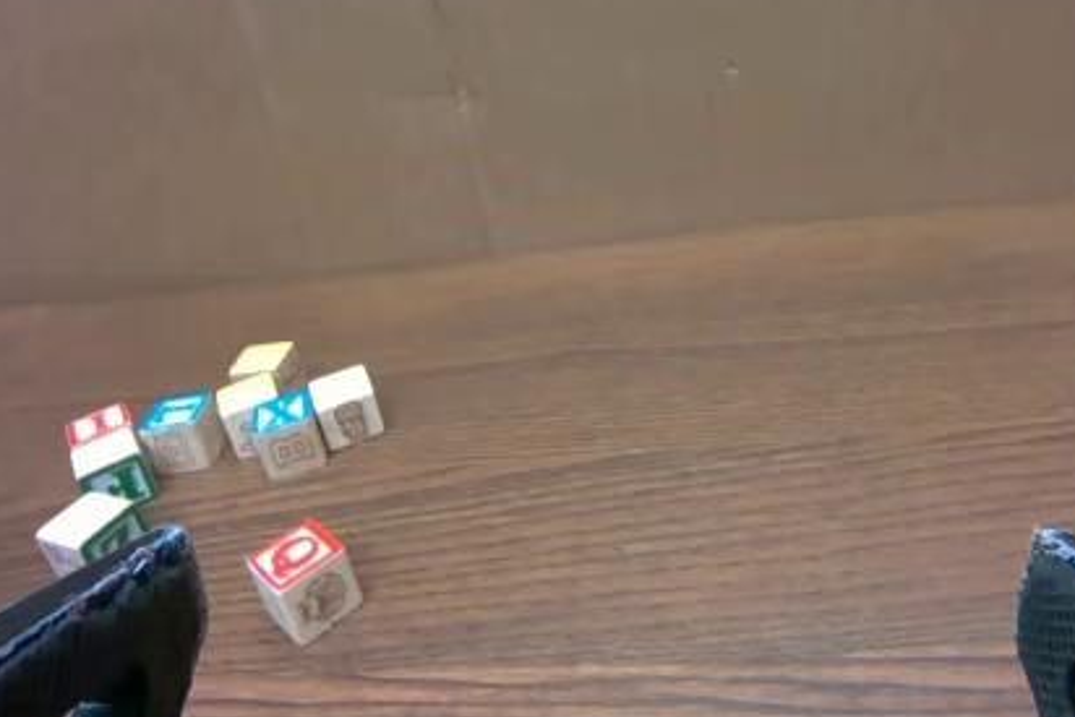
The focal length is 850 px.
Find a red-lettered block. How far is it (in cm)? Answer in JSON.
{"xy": [303, 567], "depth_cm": 33.3}
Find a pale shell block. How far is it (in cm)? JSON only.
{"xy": [343, 395], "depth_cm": 44.7}
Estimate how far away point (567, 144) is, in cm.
61.7
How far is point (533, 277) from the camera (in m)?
0.612
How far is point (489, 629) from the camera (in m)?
0.328
